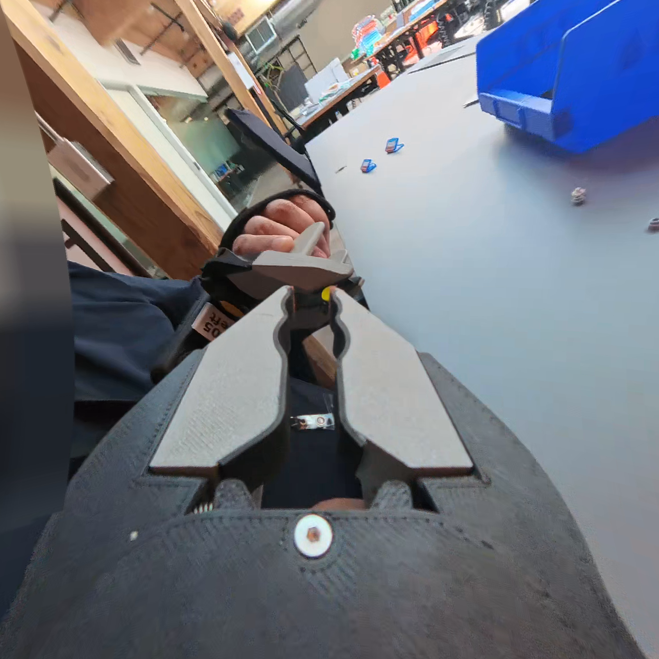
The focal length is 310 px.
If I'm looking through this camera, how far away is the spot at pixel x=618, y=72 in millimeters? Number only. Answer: 256
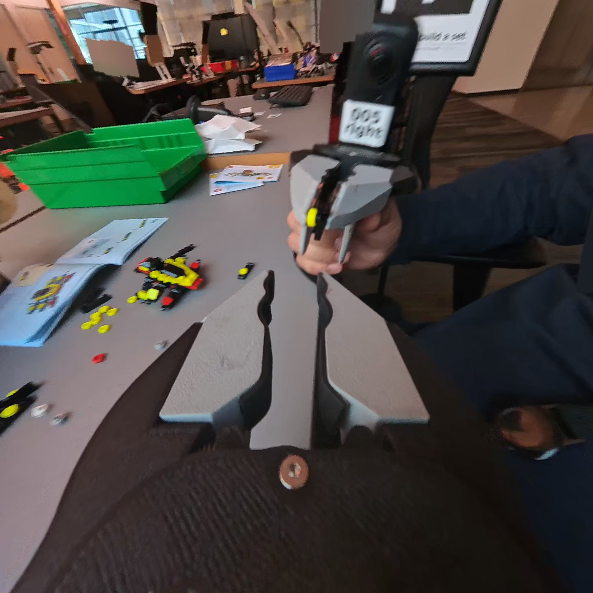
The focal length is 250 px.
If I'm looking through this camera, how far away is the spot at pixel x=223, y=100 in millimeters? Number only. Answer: 1294
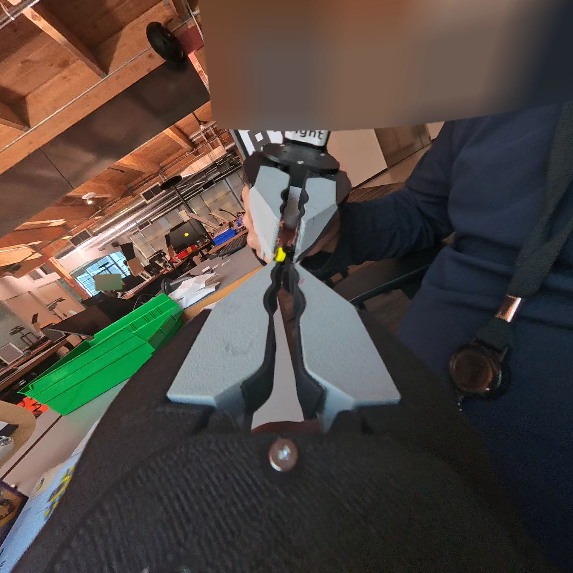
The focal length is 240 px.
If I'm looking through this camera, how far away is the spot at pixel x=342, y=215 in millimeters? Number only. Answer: 323
